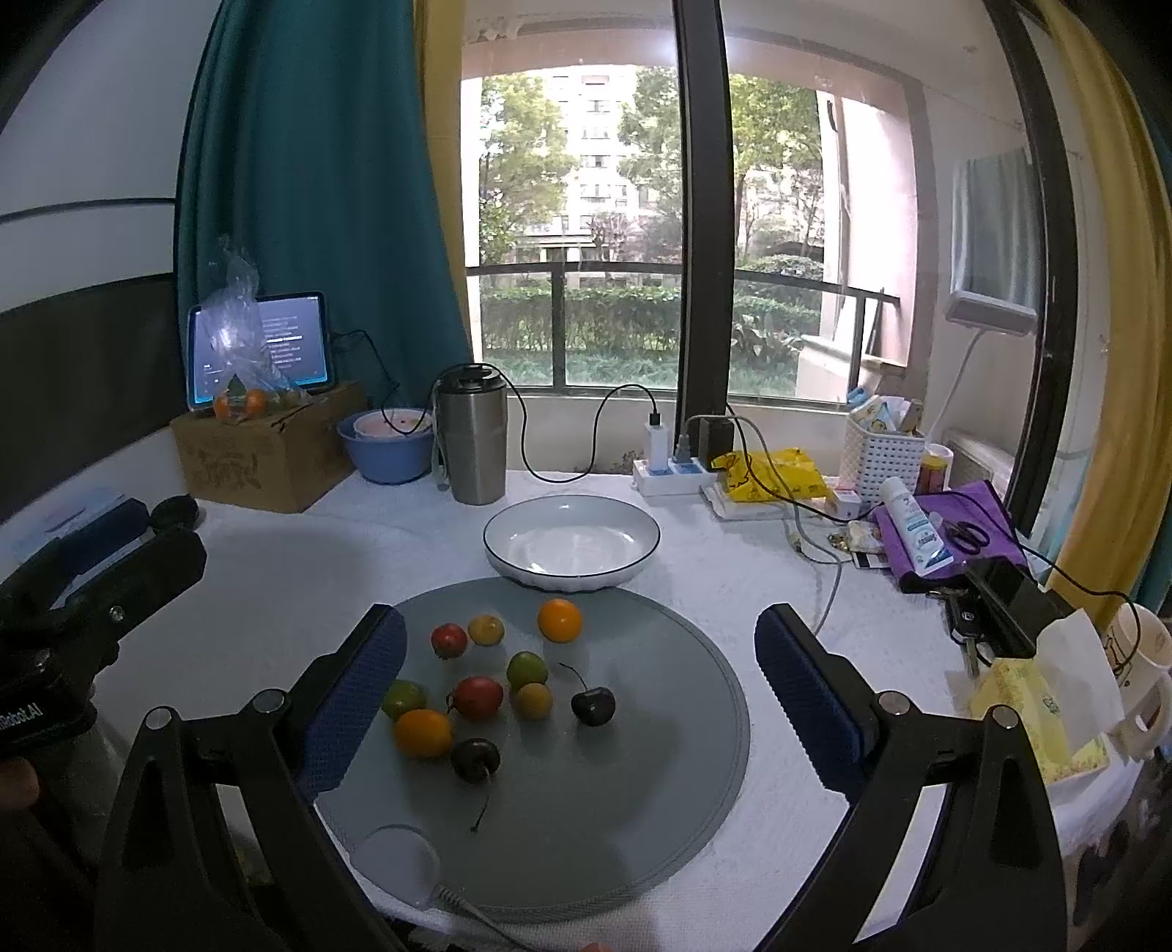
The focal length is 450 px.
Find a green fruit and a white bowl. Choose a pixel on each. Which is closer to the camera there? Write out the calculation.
Green fruit: at (527, 669), depth ≈ 29.0 cm
White bowl: at (555, 543), depth ≈ 47.9 cm
Depths: 29.0 < 47.9
Closer to the camera: green fruit
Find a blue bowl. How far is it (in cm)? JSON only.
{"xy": [384, 460], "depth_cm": 58.2}
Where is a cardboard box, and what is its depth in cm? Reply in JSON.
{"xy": [283, 460], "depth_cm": 48.6}
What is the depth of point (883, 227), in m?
1.511
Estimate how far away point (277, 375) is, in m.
0.511
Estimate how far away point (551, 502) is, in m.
0.530
